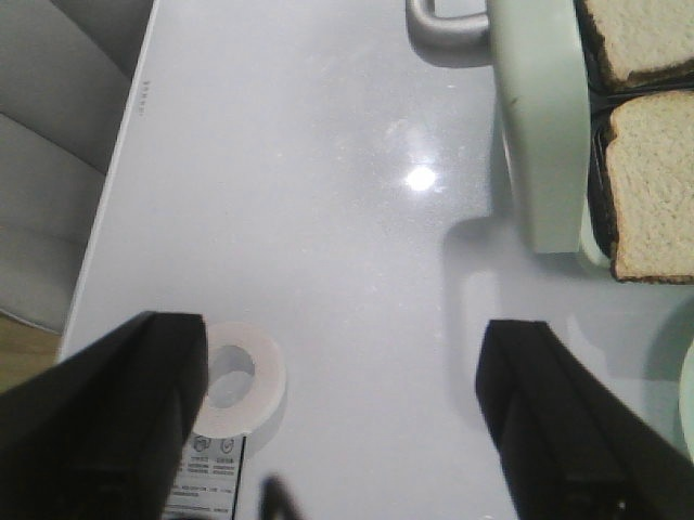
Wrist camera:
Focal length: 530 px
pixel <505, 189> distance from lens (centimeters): 44.9
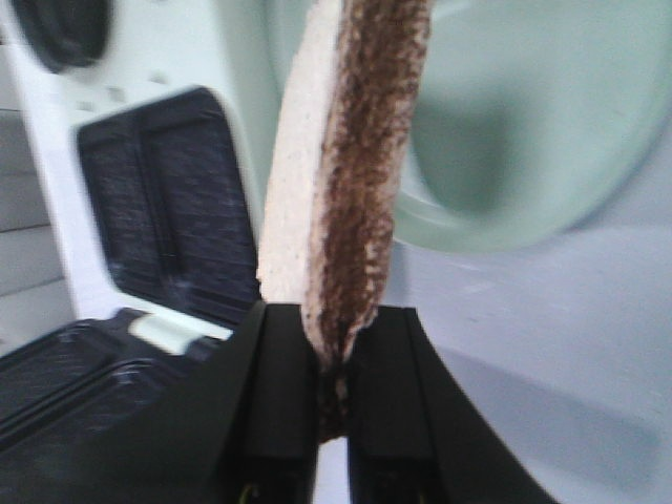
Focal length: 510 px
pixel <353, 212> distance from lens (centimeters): 9.4
